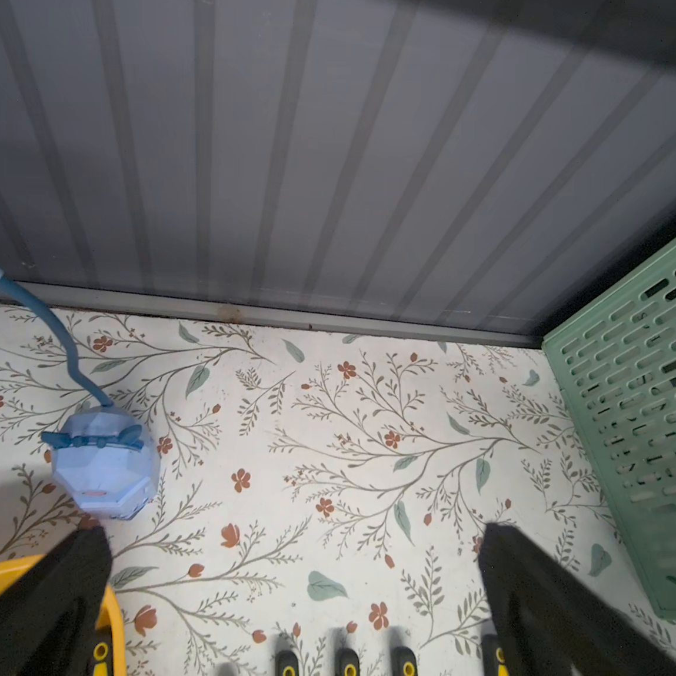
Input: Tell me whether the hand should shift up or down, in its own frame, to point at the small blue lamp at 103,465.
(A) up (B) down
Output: (B)
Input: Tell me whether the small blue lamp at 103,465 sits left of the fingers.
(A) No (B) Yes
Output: (B)
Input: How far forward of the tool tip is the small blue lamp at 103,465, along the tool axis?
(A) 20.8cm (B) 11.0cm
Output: (B)
